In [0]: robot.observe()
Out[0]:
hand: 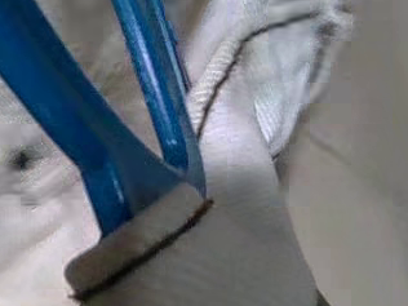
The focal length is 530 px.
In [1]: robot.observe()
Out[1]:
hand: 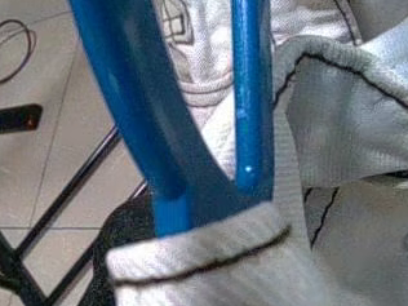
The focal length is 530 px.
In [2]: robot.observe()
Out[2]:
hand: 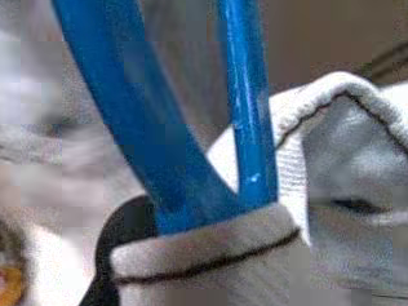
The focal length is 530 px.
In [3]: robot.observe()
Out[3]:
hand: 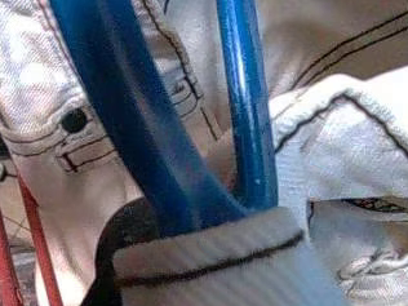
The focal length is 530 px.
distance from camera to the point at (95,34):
6 centimetres
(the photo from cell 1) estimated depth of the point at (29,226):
103 centimetres
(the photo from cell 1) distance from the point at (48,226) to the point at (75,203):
7 centimetres
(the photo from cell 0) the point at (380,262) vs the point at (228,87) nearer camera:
the point at (228,87)
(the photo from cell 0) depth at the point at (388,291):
66 centimetres
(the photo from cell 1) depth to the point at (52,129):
112 centimetres
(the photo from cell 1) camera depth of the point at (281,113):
8 centimetres
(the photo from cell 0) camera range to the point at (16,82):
7 centimetres
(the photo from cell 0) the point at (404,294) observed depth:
66 centimetres
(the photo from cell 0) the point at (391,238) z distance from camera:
68 centimetres
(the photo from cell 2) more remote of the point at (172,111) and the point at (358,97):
the point at (358,97)
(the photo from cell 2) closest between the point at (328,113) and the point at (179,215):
the point at (179,215)
